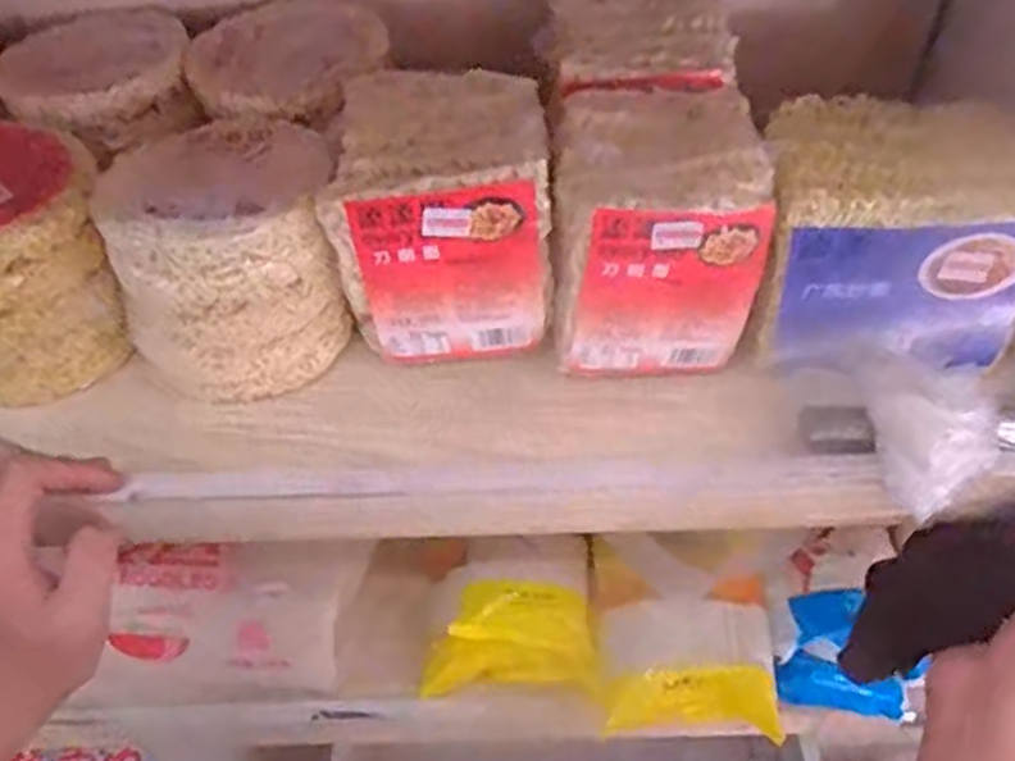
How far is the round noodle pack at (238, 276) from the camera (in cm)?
46.9
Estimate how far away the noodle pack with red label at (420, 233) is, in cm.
47.1
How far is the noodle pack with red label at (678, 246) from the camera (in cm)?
46.9
